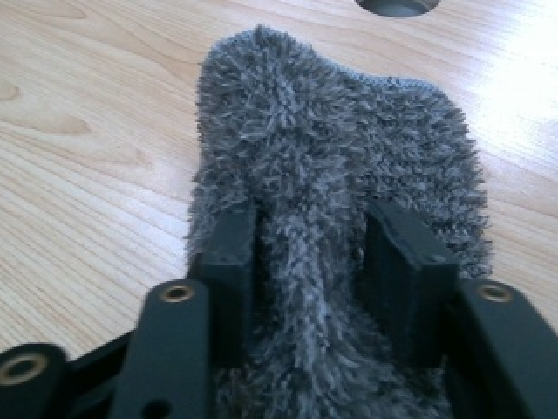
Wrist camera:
Input: From the camera, how far is pixel (297, 297)? Round it. Spell it out.
Output: Seven centimetres
Input: Is pixel (361, 229) farther from the camera than pixel (16, 116)?
Output: No
Input: I need to know: is pixel (75, 294) nearer the camera than pixel (449, 299) is?
Output: No
Input: Measure the straight-line distance from pixel (511, 241) to pixel (419, 173). Round it. Spell it out.
Output: Six centimetres
Input: how far behind pixel (419, 173), depth-wise, is pixel (511, 241)? Round it. Spell it out.
Output: Three centimetres
Input: Can you measure pixel (449, 299) to pixel (297, 297)? Round it. Spell it out.
Output: Three centimetres
